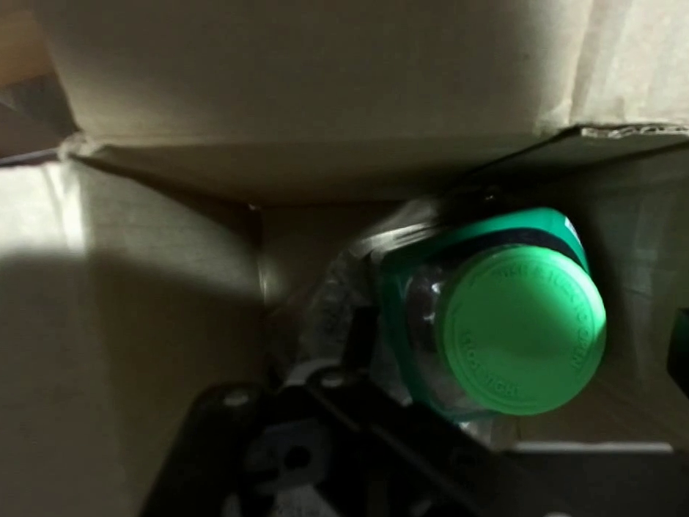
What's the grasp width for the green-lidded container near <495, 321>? 0.083 metres
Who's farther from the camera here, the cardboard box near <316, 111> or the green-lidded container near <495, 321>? the green-lidded container
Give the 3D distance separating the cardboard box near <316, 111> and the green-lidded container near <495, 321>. 0.090 metres
